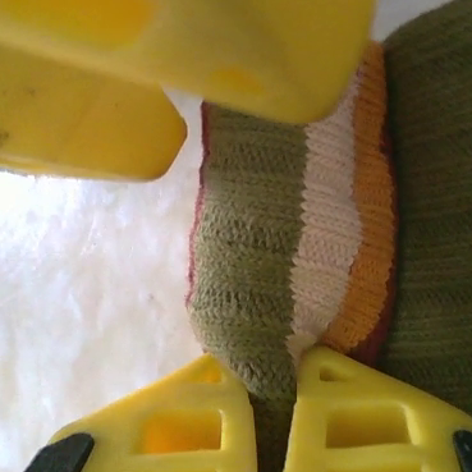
Prompt: From where this photo was taken, how far away is the sock at (294, 238)?
(a) 15 centimetres (b) 8 centimetres (c) 28 centimetres (d) 51 centimetres
Response: (b)

Prompt: how much to move the arm left or right and up or down so it lines up with the sock at (294, 238)
(a) right: 1 centimetre; down: 3 centimetres (b) right: 1 centimetre; up: 3 centimetres
Response: (b)

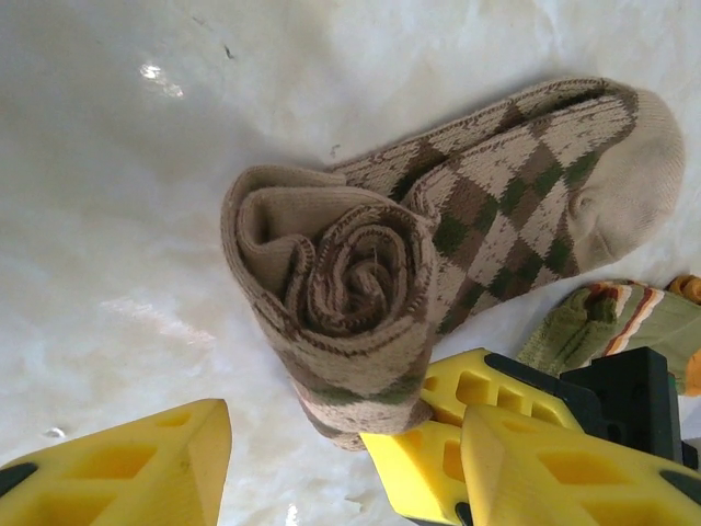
Prompt: From where this photo was taken, how far away is the brown-and-tan argyle knitted sock at (366, 258)?
(a) 36 centimetres (b) 10 centimetres (c) 19 centimetres (d) 6 centimetres
Response: (b)

Prompt: how much to move the arm left or right and up or down so it lines up with the brown-and-tan argyle knitted sock at (366, 258)
(a) right: 0 centimetres; down: 3 centimetres (b) right: 0 centimetres; up: 3 centimetres
Response: (b)

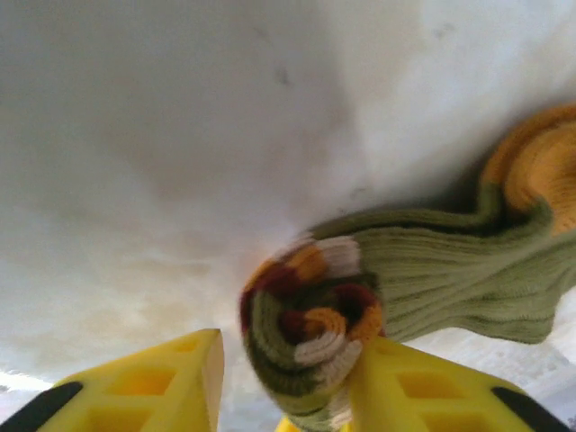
Prompt: From where this photo was taken, how far away is the sock at (405, 274)?
(a) 5 centimetres (b) 21 centimetres (c) 10 centimetres
Response: (c)

Prompt: how much to move the arm left or right and up or down so it lines up with the sock at (405, 274)
(a) right: 3 centimetres; up: 2 centimetres (b) left: 3 centimetres; up: 2 centimetres
Response: (a)

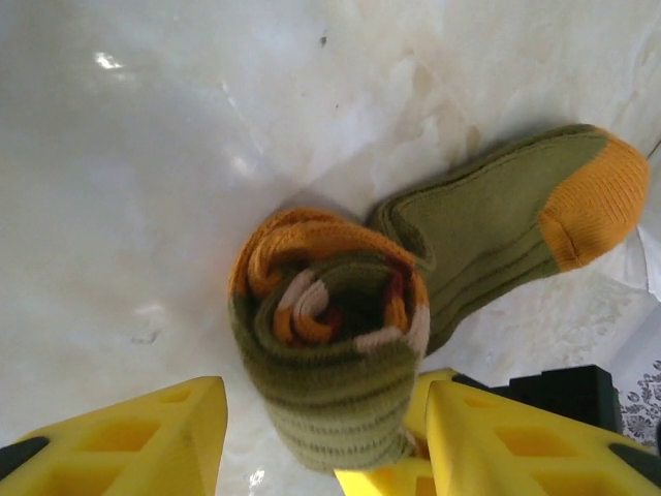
Prompt: From where this photo was taken, how far away is the green sock at (533, 211)?
(a) 28 centimetres (b) 47 centimetres (c) 17 centimetres
Response: (c)

Prompt: how much to move the arm left or right and up or down so it lines up with the green sock at (533, 211)
(a) left: 9 centimetres; up: 1 centimetre (b) right: 9 centimetres; up: 1 centimetre
Response: (b)

